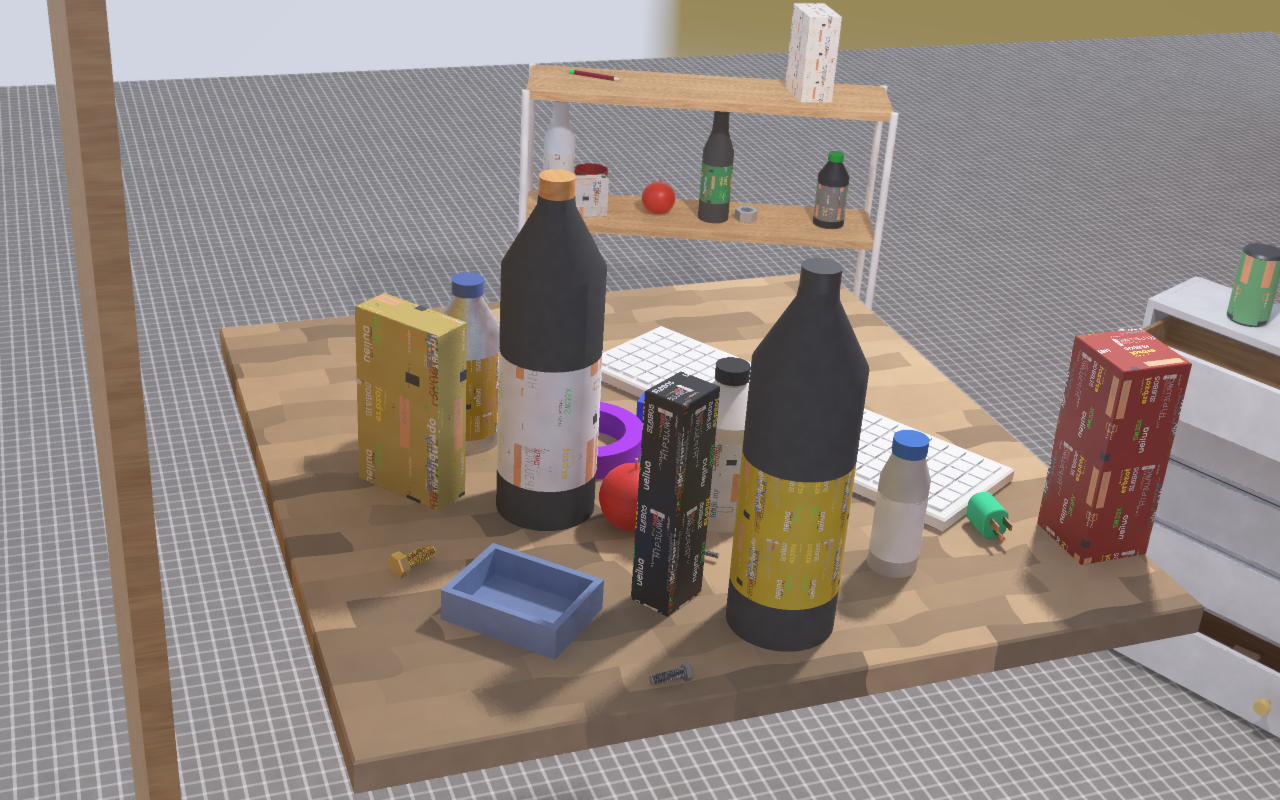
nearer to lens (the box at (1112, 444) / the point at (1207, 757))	The box at (1112, 444)
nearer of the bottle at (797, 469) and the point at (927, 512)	The bottle at (797, 469)
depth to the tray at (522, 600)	131 cm
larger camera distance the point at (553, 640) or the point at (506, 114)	The point at (506, 114)
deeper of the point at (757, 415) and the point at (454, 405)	The point at (454, 405)
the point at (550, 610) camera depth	130 cm
